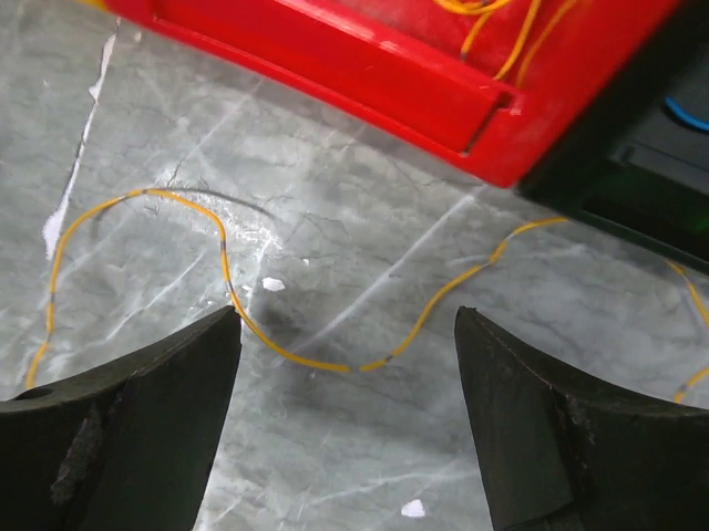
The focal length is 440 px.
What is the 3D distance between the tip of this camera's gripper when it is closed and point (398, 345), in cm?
2.4

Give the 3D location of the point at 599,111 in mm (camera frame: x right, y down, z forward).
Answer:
(48, -31, 88)

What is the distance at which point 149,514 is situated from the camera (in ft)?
0.285

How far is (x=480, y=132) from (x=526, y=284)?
0.067m

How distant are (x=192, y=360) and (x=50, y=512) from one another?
4.5 cm

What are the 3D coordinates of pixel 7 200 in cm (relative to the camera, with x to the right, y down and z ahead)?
(-13.6, -2.4, 16.5)

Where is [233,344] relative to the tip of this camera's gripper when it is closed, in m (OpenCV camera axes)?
(-0.036, 0.007, -0.011)

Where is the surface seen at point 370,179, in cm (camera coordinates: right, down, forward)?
(0.3, -2.9, 14.9)

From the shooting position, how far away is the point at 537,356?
0.099m

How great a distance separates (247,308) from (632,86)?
13.5 centimetres

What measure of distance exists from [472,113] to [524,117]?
12 mm

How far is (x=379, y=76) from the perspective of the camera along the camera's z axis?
0.104 meters

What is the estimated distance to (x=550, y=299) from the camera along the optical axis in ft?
0.496

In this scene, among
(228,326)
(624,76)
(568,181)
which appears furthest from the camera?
(228,326)

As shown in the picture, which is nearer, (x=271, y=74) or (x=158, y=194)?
(x=271, y=74)

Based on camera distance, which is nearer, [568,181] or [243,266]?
[568,181]

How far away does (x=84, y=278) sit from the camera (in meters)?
0.168

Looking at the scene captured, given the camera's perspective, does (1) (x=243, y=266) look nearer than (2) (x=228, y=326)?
No

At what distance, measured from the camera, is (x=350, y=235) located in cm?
15.4

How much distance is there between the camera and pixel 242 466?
0.583ft

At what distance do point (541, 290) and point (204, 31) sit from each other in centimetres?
13.0

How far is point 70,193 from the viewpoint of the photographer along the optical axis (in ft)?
0.531

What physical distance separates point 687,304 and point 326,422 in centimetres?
13.6

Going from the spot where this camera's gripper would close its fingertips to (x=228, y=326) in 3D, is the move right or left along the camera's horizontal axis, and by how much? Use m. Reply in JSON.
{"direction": "left", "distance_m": 0.036}

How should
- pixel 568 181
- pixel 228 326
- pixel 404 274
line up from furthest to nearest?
pixel 404 274 > pixel 228 326 > pixel 568 181

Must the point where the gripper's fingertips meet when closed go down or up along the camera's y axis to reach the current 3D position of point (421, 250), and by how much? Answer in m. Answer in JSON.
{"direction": "up", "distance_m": 0.023}

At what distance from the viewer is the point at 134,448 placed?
81mm
